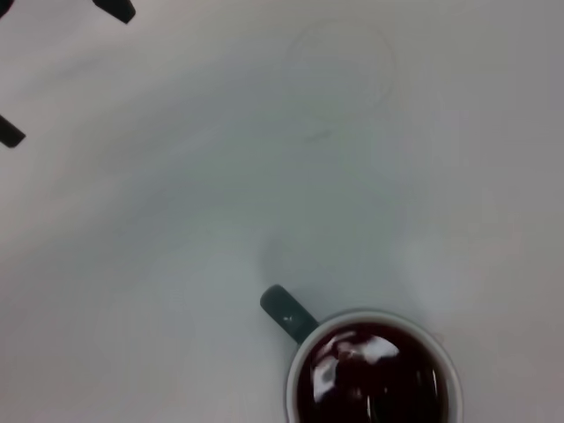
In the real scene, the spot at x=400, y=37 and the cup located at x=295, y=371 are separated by 25.8 cm, point to point.
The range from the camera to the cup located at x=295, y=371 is 25.4 cm.
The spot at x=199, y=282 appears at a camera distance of 35.5 cm.
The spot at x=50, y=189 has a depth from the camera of 38.5 cm.
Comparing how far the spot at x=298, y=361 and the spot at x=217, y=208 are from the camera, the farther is the spot at x=217, y=208.
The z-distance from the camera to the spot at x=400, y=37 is 39.3 cm.
